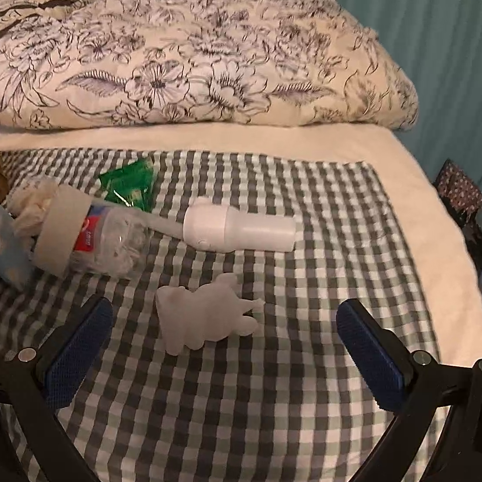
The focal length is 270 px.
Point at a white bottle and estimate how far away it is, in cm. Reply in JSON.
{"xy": [239, 231], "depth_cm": 23.1}
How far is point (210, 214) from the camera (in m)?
0.233
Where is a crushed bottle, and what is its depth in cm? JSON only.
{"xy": [112, 242], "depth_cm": 19.8}
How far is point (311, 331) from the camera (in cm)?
19.3
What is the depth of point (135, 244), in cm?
21.5
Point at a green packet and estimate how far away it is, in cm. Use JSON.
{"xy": [130, 183], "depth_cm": 27.6}
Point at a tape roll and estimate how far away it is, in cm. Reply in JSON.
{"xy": [60, 229], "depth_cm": 18.3}
